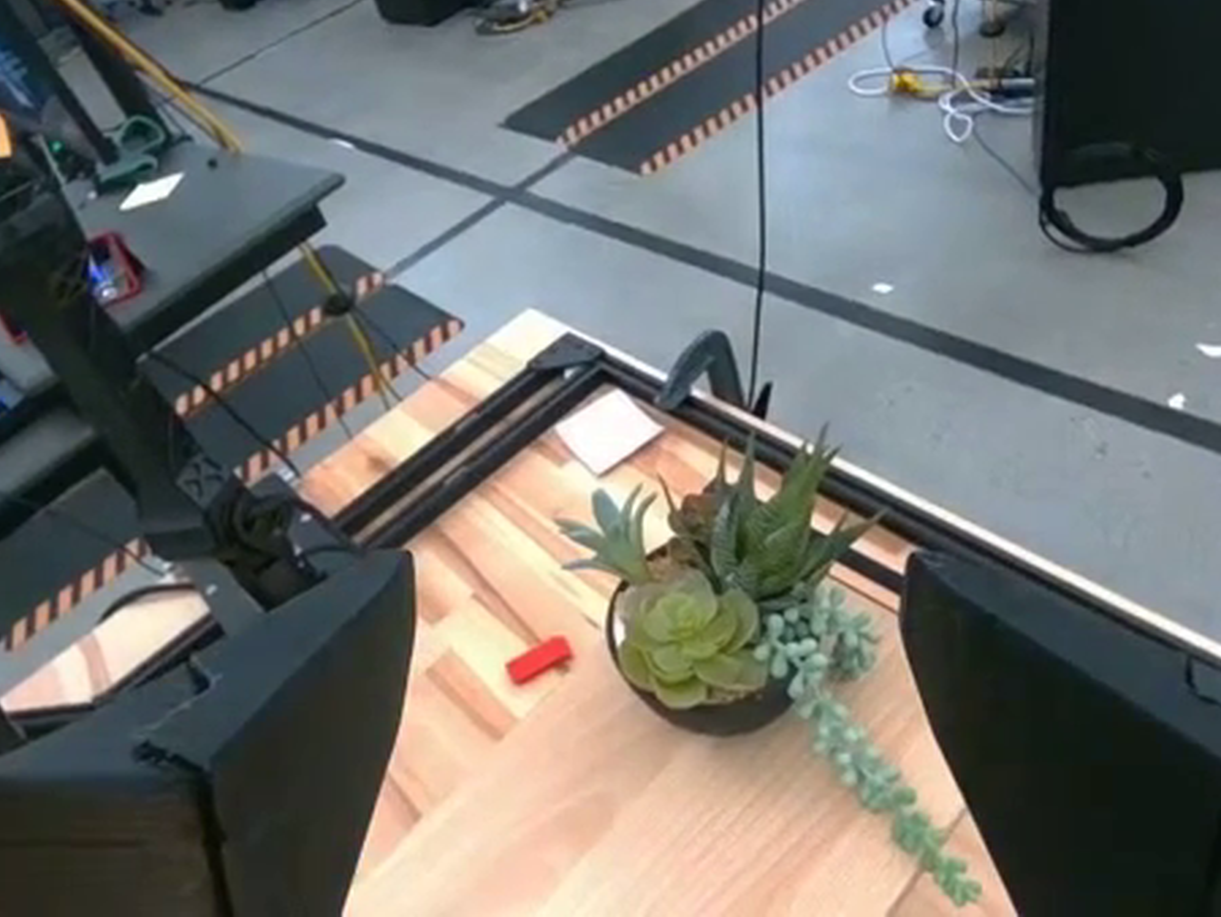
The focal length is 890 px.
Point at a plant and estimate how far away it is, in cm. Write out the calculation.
Location: (685, 657)
Endpoints: (620, 649), (754, 629)
Apparent size = √((754 − 620)² + (649 − 629)²) = 135 px
Actual size ≈ 6.1 cm
Distance from the camera = focal length × actual size / apparent size = 890 × 6.1 / 135 = 40.2 cm
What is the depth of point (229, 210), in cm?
116.2
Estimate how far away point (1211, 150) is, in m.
2.132
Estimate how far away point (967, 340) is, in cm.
201.4
